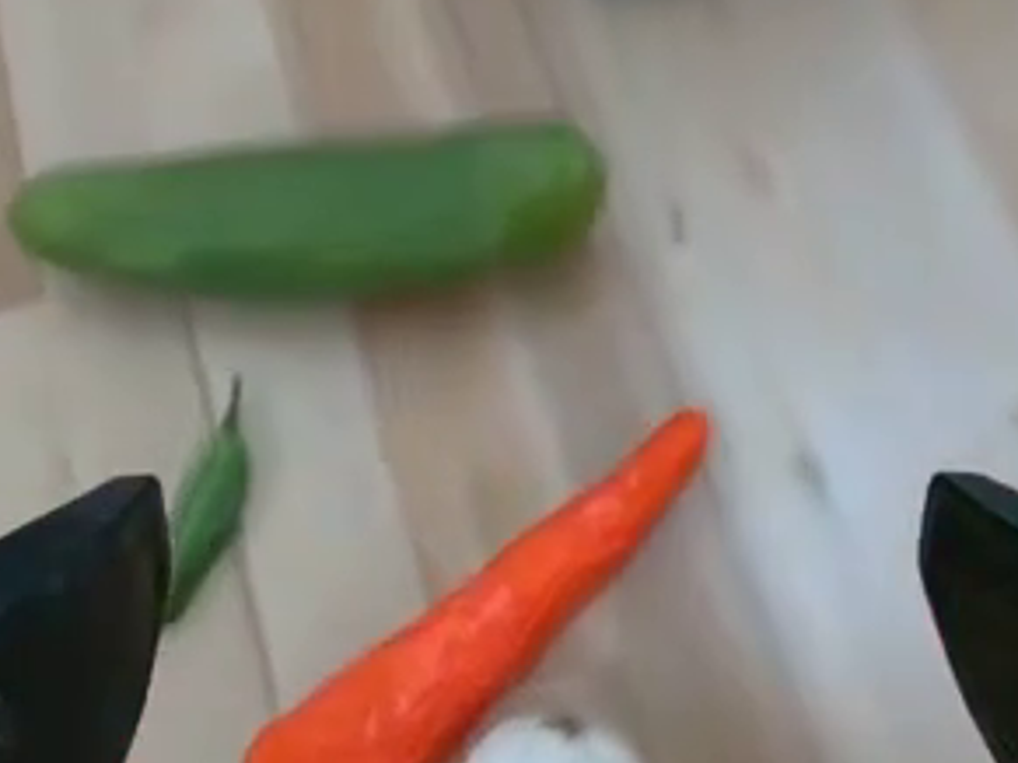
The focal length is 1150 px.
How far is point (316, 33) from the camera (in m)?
0.353
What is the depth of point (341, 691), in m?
0.259
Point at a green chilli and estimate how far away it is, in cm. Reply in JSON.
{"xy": [211, 488], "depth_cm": 30.1}
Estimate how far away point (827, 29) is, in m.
0.324
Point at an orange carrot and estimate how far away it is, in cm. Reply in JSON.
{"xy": [362, 743], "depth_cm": 25.2}
